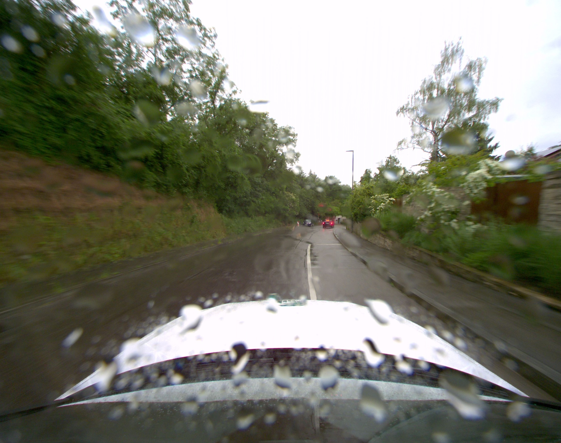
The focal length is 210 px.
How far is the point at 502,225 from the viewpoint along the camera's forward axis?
5220mm

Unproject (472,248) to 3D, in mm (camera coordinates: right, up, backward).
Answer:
(5094, -750, -5699)

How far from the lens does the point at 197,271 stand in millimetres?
13313

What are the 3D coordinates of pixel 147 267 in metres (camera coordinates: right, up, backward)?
(-4.32, -1.46, -6.60)

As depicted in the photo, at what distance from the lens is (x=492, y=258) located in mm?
4653

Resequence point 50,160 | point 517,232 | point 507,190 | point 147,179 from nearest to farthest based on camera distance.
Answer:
1. point 517,232
2. point 507,190
3. point 50,160
4. point 147,179

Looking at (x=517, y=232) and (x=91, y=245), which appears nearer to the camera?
(x=517, y=232)

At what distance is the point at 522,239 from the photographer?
4.13 metres

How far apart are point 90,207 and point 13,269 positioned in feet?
9.67

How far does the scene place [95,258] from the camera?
6497 mm

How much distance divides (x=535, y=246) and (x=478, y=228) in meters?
2.73

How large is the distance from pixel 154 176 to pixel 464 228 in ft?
40.8

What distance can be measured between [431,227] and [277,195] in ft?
90.7

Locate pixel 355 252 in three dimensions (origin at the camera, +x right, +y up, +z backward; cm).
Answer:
(296, -134, -877)

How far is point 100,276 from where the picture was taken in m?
5.16

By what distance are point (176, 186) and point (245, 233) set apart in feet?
27.2

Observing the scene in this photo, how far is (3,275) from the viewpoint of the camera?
14.6 ft

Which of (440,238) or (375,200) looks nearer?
(440,238)

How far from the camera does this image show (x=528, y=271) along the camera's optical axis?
4012 millimetres

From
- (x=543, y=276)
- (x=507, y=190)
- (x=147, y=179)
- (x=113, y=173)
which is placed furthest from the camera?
(x=147, y=179)

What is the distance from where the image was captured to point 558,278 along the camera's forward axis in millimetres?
3435

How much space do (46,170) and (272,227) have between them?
23.8 m

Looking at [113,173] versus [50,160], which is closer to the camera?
[50,160]
